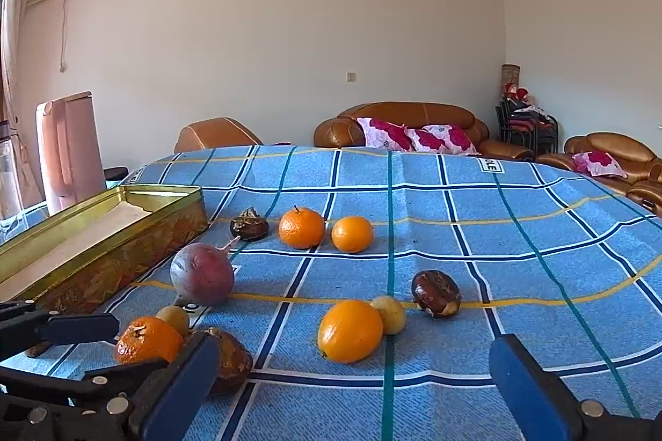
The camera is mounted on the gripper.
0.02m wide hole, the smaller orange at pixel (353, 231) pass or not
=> No.
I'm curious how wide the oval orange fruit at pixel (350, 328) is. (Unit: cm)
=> 3.9
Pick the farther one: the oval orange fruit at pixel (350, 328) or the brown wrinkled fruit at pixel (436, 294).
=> brown wrinkled fruit
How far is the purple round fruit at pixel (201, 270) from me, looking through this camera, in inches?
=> 8.5
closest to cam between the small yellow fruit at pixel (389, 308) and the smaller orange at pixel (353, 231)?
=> small yellow fruit
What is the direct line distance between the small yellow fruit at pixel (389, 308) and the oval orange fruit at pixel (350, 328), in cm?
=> 3.5
